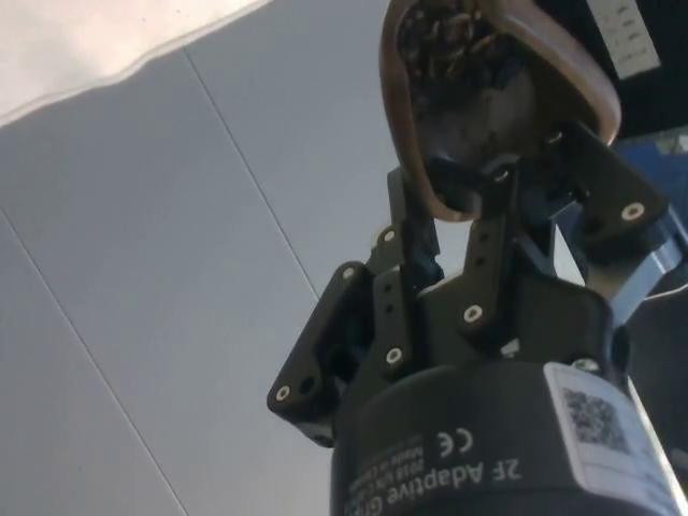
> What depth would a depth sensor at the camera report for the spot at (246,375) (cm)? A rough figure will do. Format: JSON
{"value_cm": 119}
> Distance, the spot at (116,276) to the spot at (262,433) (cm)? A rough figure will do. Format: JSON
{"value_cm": 39}
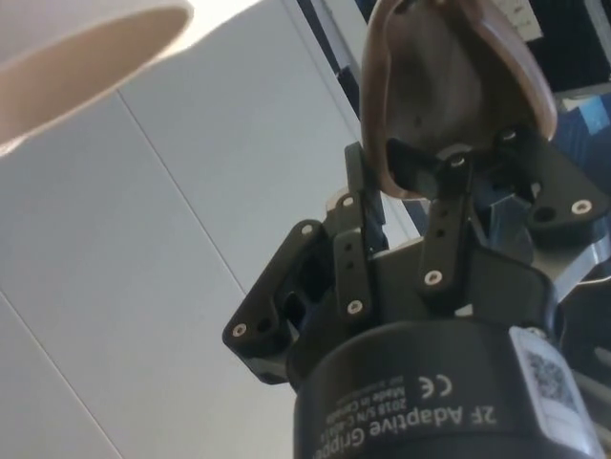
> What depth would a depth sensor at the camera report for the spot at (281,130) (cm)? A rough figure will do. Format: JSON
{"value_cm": 119}
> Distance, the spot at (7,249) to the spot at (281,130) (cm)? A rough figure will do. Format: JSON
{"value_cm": 57}
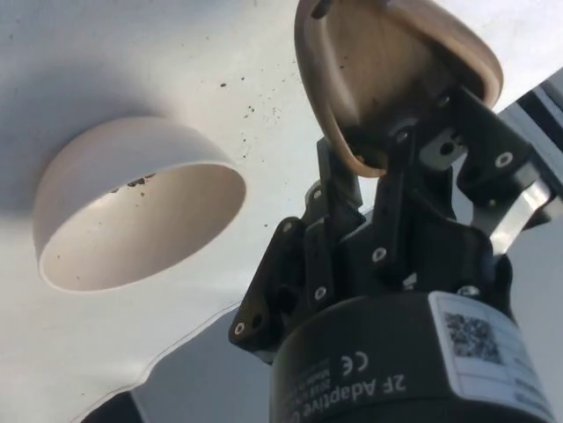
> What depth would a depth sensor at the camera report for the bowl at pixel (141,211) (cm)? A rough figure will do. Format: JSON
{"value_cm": 35}
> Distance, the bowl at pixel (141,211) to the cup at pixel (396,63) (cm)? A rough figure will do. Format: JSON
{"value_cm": 21}
